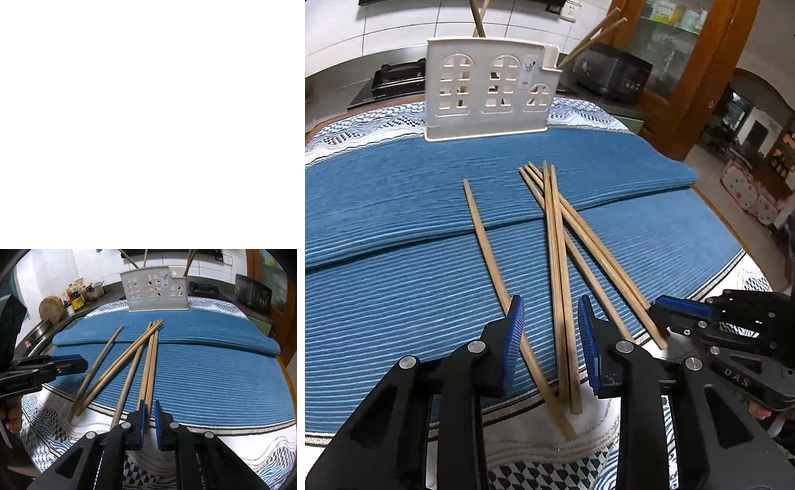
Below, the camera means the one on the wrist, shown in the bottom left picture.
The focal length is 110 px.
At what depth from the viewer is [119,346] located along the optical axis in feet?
0.729

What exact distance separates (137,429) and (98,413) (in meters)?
0.084

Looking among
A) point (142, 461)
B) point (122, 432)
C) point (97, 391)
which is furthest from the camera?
point (97, 391)

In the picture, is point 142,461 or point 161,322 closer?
point 142,461

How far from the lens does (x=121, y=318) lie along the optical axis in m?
0.309

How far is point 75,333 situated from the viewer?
30.2 cm

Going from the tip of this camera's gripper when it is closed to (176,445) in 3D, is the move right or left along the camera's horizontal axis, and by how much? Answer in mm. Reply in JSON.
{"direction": "right", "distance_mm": 18}

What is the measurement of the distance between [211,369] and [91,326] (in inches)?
14.09

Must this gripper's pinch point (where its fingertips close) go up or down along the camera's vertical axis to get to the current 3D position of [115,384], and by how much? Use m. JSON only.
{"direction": "up", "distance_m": 0.024}

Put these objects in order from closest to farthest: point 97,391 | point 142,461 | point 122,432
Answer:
point 122,432, point 142,461, point 97,391

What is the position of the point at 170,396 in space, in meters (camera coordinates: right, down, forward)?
(0.028, 0.027, 0.138)

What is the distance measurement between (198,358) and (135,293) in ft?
0.870

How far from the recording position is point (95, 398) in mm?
153

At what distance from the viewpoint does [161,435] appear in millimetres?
72

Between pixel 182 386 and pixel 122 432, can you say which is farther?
pixel 182 386

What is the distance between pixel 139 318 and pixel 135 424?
27.9 centimetres

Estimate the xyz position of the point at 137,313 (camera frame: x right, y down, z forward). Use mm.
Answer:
(-32, -189, 313)

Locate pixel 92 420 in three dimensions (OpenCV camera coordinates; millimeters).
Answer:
(-74, 61, 131)

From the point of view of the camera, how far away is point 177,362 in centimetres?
17.2

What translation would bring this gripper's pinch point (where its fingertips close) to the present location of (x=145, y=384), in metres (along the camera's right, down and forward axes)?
(-0.005, -0.024, 0.019)

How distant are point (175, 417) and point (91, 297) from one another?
4.069 ft

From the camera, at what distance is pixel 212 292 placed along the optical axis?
55.4 cm

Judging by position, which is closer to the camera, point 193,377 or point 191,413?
point 191,413

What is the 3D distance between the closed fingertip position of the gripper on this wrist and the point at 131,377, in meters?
0.051

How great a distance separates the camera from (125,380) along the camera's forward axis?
0.540ft

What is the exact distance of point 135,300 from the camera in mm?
294

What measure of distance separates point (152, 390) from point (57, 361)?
0.404 feet
